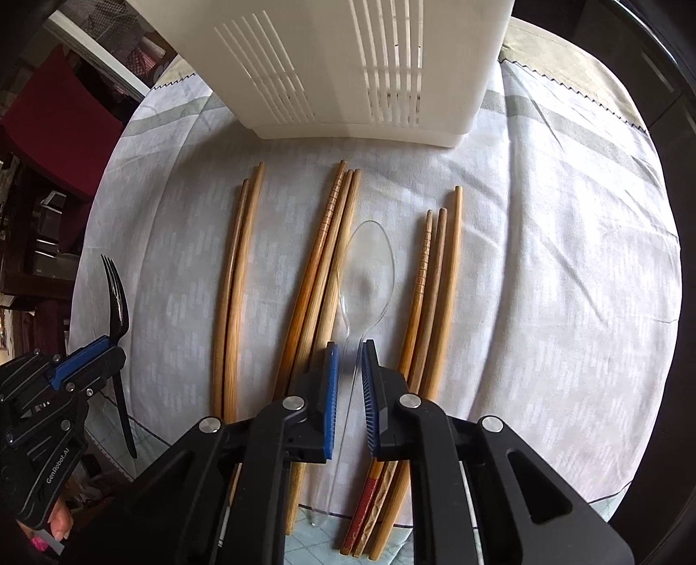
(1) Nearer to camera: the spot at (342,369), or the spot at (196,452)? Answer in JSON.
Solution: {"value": "spot at (196,452)"}
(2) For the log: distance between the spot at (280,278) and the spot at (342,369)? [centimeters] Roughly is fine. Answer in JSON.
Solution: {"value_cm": 6}
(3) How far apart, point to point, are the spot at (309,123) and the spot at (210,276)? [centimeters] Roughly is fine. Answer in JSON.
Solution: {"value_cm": 11}
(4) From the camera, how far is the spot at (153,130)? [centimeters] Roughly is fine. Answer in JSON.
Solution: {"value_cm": 19}
